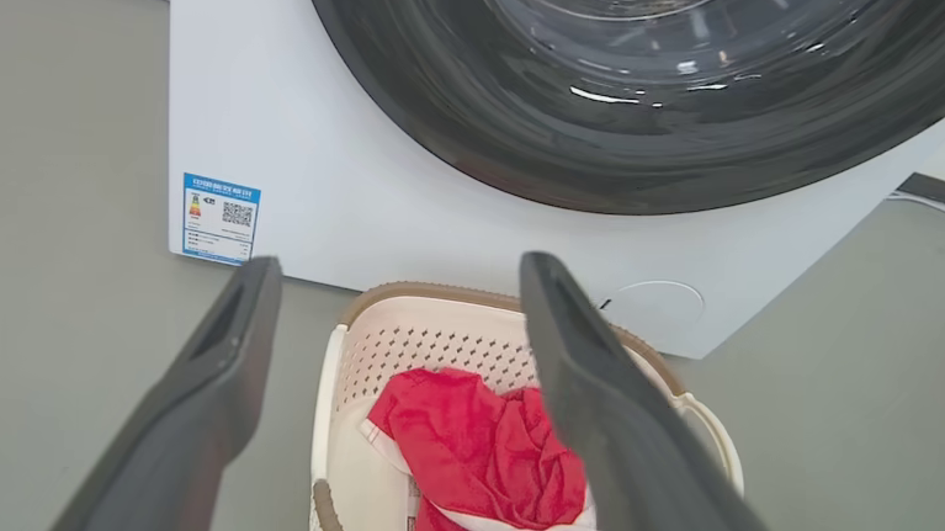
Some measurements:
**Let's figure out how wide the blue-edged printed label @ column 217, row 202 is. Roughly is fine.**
~75 millimeters

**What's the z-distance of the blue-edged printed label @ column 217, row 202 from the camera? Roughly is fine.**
~603 millimeters

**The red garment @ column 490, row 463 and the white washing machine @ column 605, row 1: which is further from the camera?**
the red garment

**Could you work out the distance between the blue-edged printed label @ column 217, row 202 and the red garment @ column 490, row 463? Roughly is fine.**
~359 millimeters

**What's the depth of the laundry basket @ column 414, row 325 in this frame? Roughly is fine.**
~548 millimeters

